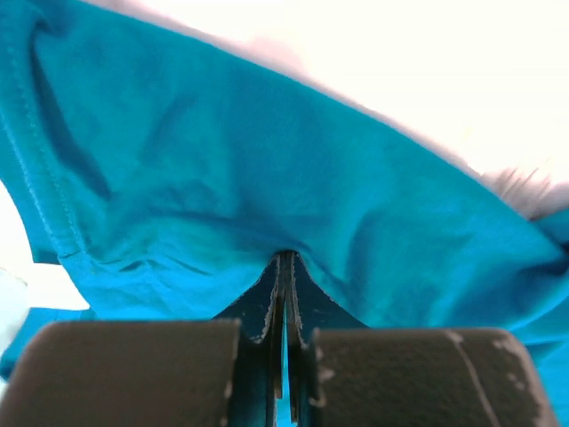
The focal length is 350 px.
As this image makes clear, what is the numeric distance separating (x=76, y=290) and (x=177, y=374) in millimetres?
160

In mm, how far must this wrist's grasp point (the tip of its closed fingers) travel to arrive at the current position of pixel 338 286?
27

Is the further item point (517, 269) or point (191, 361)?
point (517, 269)

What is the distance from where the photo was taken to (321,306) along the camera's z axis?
0.291 feet

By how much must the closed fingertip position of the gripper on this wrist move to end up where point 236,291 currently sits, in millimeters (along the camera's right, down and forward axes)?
(-22, 15, 6)

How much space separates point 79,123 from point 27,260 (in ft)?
0.25

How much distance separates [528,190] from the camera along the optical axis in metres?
0.14

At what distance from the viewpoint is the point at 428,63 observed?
0.352ft

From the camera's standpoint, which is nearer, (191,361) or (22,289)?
(191,361)

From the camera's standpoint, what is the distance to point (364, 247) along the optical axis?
14.3cm

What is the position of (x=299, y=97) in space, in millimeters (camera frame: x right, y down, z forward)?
(3, -37, 111)

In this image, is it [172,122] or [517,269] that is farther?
[517,269]

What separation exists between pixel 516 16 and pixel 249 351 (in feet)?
0.39

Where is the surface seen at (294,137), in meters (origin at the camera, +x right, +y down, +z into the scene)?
(0.002, -0.026, 0.118)

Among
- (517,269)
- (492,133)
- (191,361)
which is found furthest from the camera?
(517,269)

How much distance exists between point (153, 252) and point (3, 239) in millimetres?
63

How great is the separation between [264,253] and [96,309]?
0.09 metres

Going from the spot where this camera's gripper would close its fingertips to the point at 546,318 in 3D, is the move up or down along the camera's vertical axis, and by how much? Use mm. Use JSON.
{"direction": "down", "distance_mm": 29}

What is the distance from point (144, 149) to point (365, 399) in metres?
0.11

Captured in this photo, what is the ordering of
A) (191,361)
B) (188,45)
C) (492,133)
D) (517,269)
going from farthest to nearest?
1. (517,269)
2. (492,133)
3. (188,45)
4. (191,361)

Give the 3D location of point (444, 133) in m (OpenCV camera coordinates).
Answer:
(0.054, -0.028, 0.122)

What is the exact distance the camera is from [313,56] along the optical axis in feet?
0.34

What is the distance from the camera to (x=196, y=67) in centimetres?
10.5

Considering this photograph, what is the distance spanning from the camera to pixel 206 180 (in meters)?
0.13

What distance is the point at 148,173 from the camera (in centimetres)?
12.5

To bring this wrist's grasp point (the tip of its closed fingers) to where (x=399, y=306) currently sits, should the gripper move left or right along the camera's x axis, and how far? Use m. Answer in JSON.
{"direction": "right", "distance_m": 0.052}

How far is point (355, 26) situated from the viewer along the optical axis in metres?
0.10
